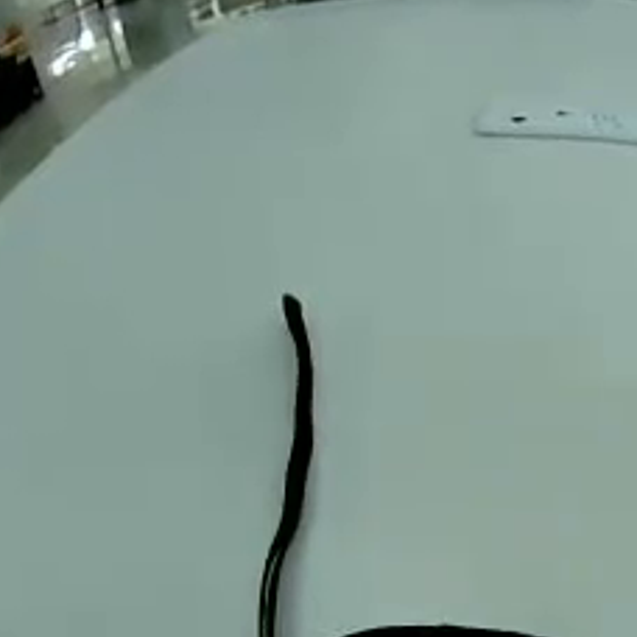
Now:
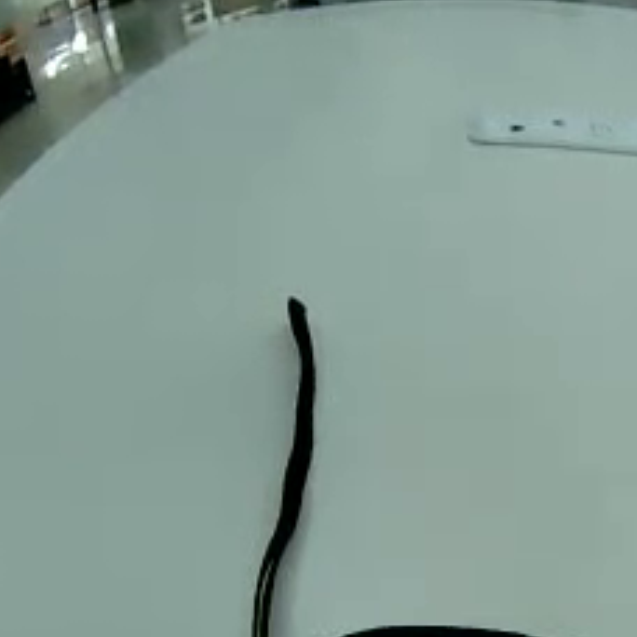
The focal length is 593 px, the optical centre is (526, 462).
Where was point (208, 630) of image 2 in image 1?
[212, 629]
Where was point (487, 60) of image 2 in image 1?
[492, 52]
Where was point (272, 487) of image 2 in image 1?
[274, 486]
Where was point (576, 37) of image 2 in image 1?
[583, 28]
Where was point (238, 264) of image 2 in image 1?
[243, 260]
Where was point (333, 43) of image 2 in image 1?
[338, 37]
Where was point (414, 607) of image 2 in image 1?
[419, 606]
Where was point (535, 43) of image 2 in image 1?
[540, 34]
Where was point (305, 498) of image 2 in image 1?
[308, 497]
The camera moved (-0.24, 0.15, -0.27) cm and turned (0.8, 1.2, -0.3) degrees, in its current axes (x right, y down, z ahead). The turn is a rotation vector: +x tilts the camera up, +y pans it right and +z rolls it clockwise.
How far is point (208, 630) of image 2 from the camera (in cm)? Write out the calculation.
In image 1: (212, 629)
Lens distortion: too large to triangulate
Estimated depth ~ 16.6 cm
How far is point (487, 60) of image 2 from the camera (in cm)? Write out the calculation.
In image 1: (492, 52)
Lens distortion: too large to triangulate
Estimated depth ~ 45.9 cm
